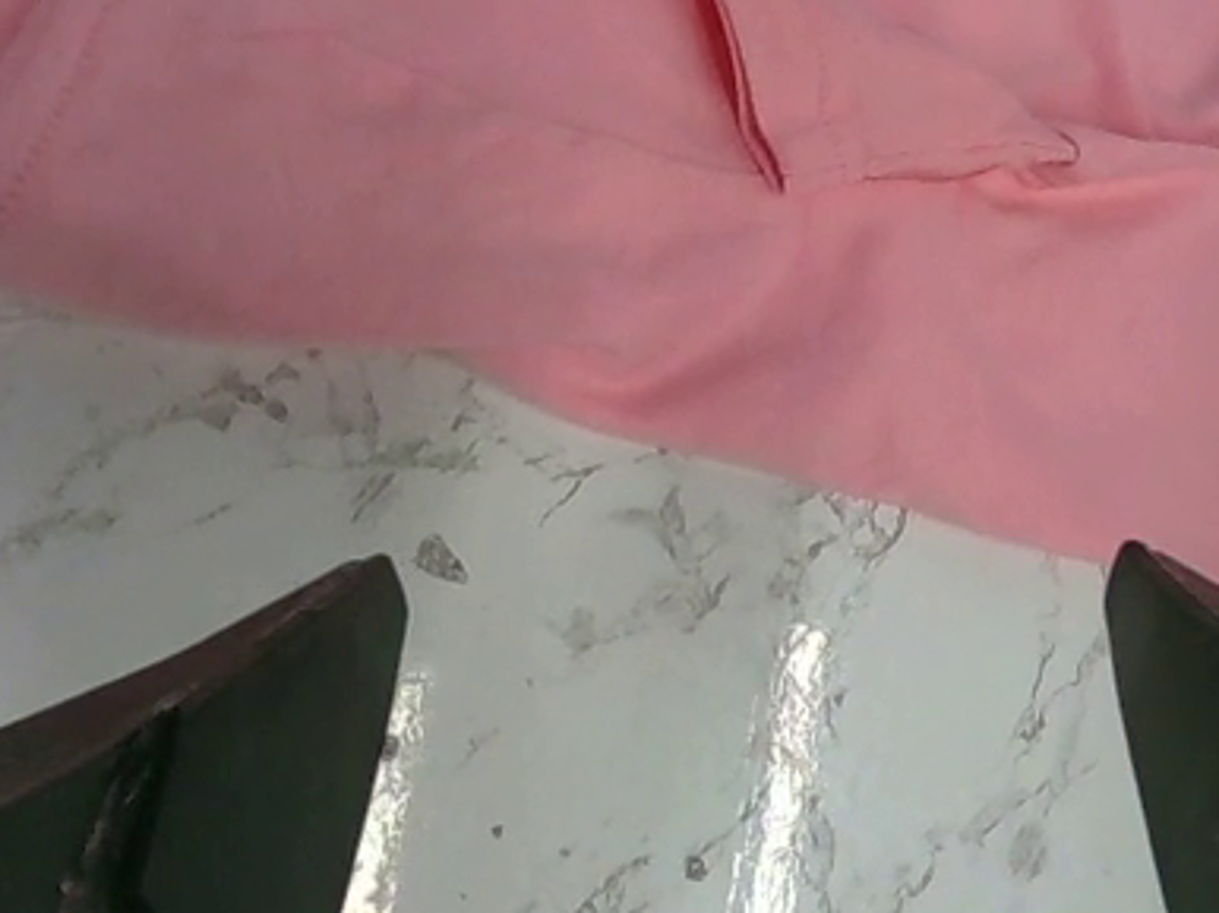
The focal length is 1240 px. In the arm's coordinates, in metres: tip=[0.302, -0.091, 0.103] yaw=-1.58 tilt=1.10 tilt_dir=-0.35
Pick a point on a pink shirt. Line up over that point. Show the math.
Pink shirt: at (888, 83)
Spot straight below the gripper: (470, 588)
Error right in the picture: about 0.081 m
Error up in the picture: about 0.106 m
Picture right, in the arm's axes = (cos(yaw), sin(yaw)) = (cos(-1.58), sin(-1.58)) = (-0.009, -1.000)
Picture up, in the arm's axes = (-sin(yaw), cos(yaw)) = (1.000, -0.009)
Move = error right * picture right + error up * picture up = 0.081 * (-0.009, -1.000) + 0.106 * (1.000, -0.009) = (0.105, -0.082) m
New position = tip + move = (0.302, -0.091) + (0.105, -0.082) = (0.407, -0.173) m
Length of the move = sqrt(0.105^2 + (-0.082)^2) = 0.133 m
Lined up to begin with (within 0.02 m)? 0.133 >= 0.02, so no
